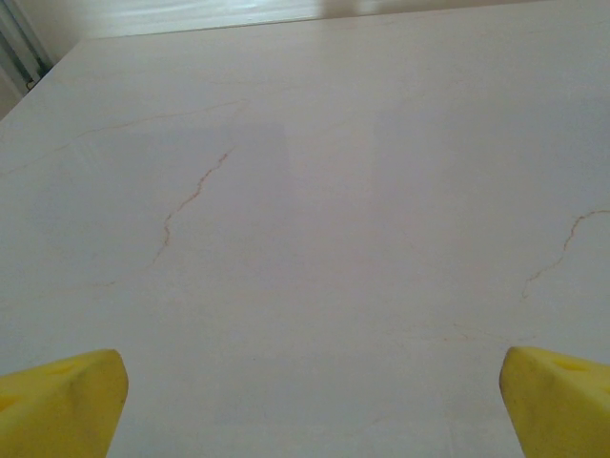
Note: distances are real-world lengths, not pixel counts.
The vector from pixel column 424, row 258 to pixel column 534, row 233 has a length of 0.058 metres.
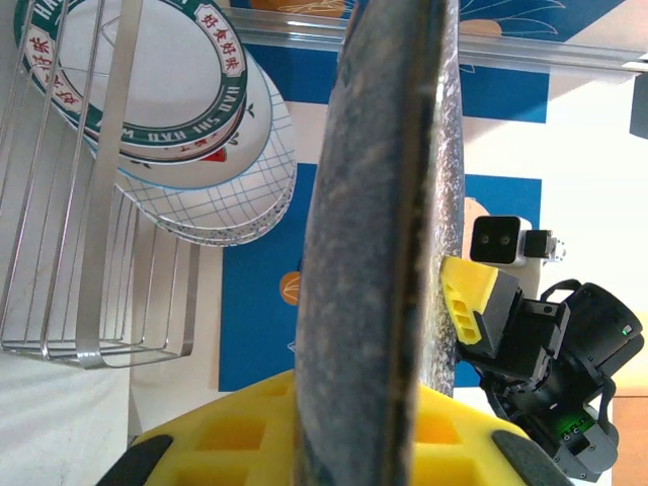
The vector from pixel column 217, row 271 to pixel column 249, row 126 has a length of 0.337 metres.
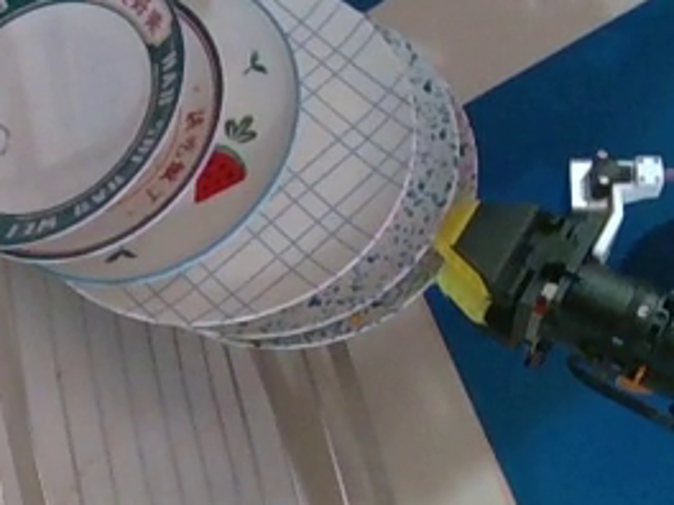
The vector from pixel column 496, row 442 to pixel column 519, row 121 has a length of 0.249 metres.
